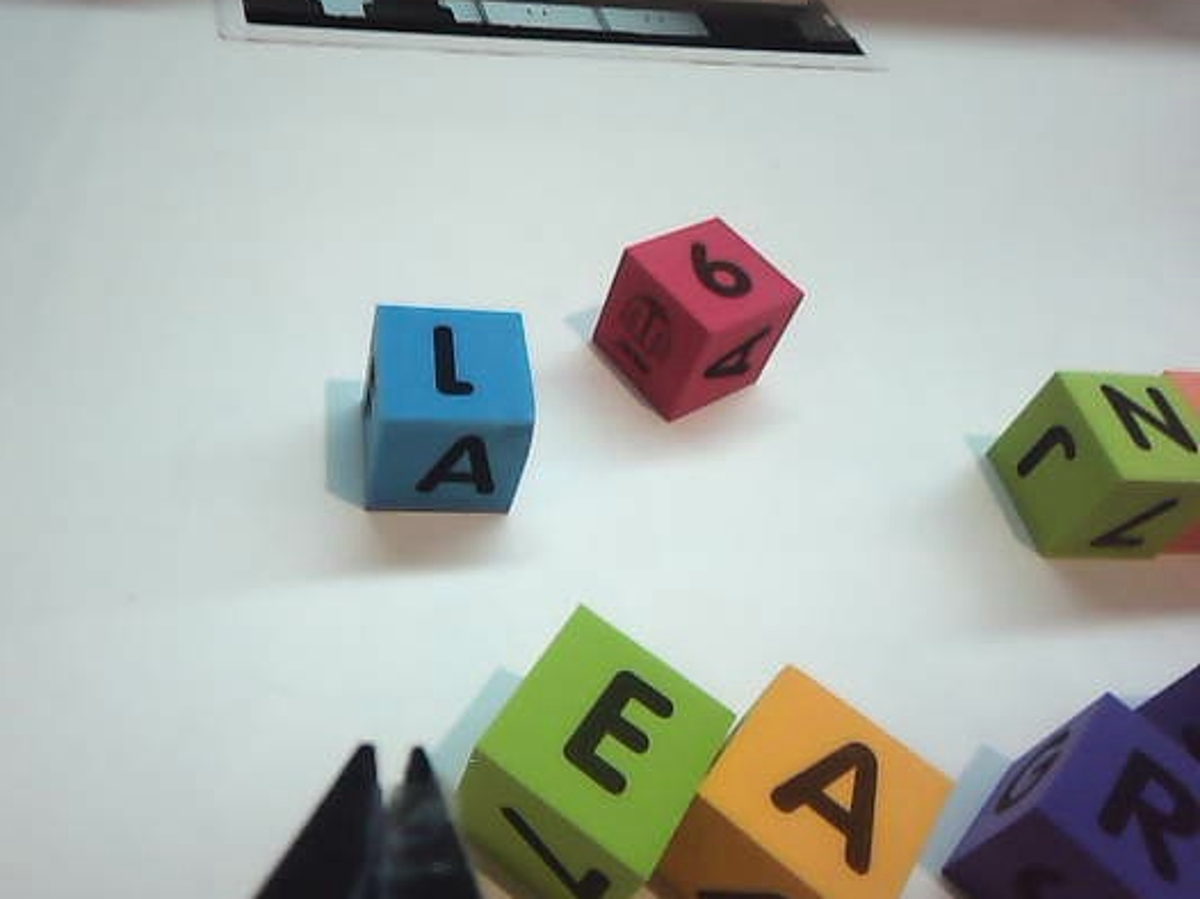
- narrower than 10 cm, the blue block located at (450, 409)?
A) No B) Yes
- B
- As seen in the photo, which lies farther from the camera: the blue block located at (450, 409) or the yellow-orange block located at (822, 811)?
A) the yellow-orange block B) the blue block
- B
